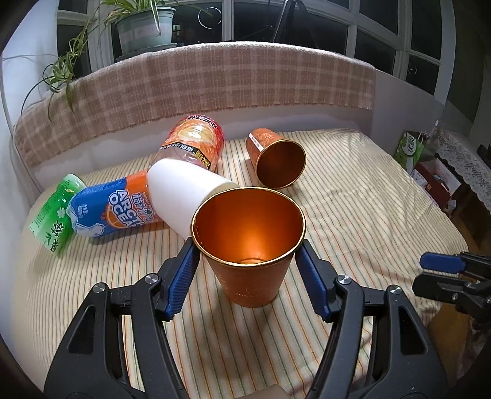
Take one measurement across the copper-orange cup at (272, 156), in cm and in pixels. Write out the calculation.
True size ~ 6.7 cm
Endpoints: (261, 183), (282, 137)
Size in the image = sqrt((282 - 261)**2 + (183 - 137)**2) = 51 px
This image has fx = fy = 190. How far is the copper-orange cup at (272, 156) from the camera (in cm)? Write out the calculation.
Depth = focal length * true size / size in the image = 190 * 6.7 / 51 = 25.0 cm
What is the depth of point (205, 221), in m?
0.13
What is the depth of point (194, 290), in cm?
15.8
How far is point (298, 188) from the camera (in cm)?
26.0
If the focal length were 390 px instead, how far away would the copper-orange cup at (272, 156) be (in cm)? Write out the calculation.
Depth = focal length * true size / size in the image = 390 * 6.7 / 51 = 51.2 cm
